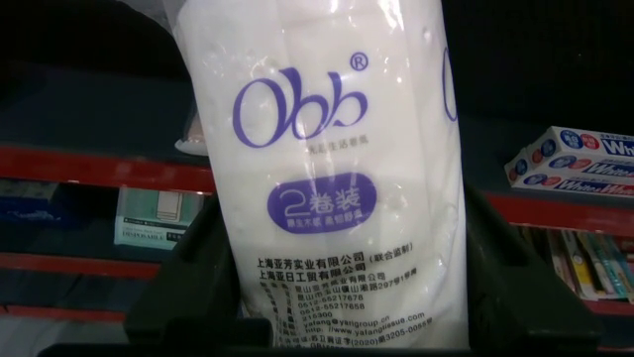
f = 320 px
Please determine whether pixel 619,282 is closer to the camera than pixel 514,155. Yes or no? no
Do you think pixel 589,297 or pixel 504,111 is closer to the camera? pixel 504,111
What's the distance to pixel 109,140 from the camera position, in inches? approx. 15.2 inches
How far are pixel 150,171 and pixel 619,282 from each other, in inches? approx. 39.7 inches
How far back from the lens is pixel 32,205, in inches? approx. 25.7 inches
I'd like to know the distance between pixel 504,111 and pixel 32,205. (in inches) approx. 35.2 inches
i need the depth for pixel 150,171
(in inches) approx. 15.0 inches
